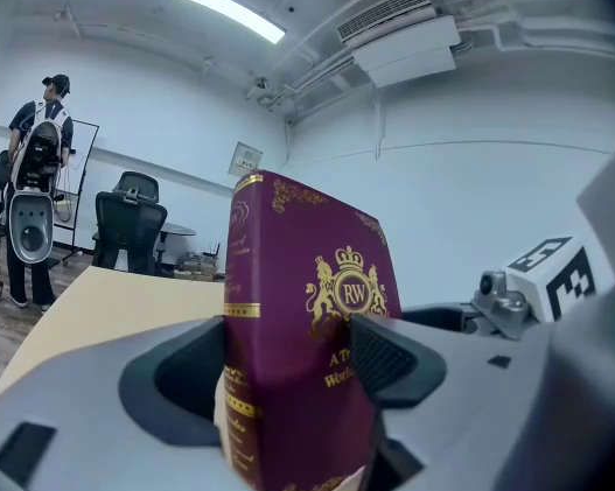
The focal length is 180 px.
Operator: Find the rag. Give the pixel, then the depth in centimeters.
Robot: I don't see the rag anywhere in the frame.
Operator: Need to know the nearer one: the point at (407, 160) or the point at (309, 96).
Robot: The point at (407, 160) is the nearer one.
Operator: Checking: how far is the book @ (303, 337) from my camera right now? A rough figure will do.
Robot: 8 cm, roughly.
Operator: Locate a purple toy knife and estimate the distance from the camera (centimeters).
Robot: There isn't a purple toy knife in this view.
